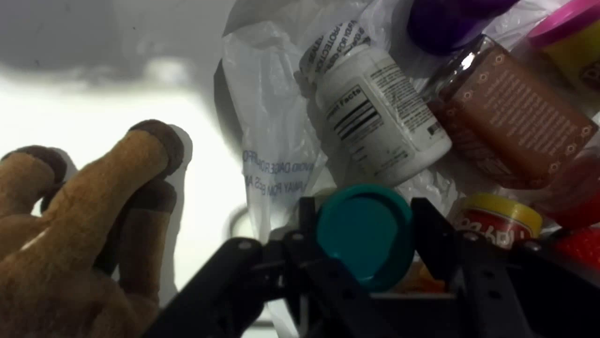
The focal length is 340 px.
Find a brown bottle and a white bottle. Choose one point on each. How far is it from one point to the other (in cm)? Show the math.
Brown bottle: pixel (519, 133), depth ≈ 16.9 cm
White bottle: pixel (384, 123), depth ≈ 16.4 cm
Difference in the image plane ≈ 6.7 cm
Depth difference = 16.9 − 16.4 = 0.5 cm
Distance = √(difference in the image plane² + depth difference²) = √(6.7² + 0.5²) = 6.7 cm
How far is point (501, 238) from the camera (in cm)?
17.2
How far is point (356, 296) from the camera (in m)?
0.087
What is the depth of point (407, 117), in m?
0.165
